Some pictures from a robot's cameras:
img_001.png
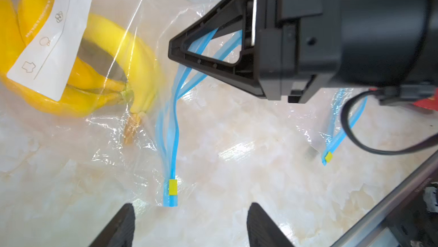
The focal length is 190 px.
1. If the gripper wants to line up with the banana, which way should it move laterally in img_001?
left
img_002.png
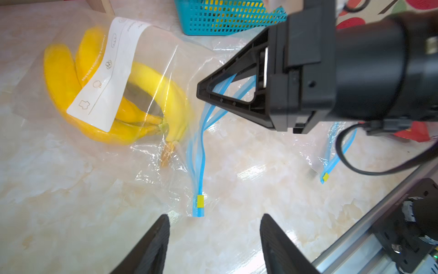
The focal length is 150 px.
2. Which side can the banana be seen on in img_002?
left
